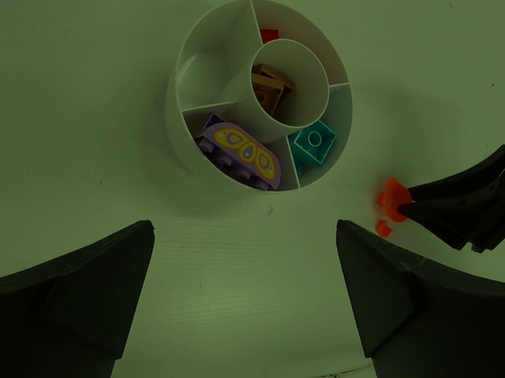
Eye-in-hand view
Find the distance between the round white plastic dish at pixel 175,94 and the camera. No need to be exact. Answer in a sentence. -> The round white plastic dish at pixel 175,94 is at a depth of 20 centimetres.
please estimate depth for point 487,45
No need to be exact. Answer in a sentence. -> The camera sees point 487,45 at a depth of 51 centimetres.
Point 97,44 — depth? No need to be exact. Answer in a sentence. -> The distance from the camera to point 97,44 is 27 centimetres.
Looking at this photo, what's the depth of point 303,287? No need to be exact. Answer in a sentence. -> The image puts point 303,287 at a depth of 34 centimetres.
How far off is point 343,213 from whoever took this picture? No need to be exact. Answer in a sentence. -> Along the camera's viewing axis, point 343,213 is 37 centimetres out.
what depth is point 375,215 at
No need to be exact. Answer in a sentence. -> Relative to the camera, point 375,215 sits at a depth of 39 centimetres.
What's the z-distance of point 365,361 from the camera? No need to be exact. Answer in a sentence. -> Judging by eye, point 365,361 is 37 centimetres from the camera.
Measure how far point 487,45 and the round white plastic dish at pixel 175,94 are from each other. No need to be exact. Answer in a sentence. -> The estimated distance from the round white plastic dish at pixel 175,94 to point 487,45 is 57 centimetres.
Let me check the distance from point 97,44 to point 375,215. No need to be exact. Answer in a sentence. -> The straight-line distance between point 97,44 and point 375,215 is 35 centimetres.
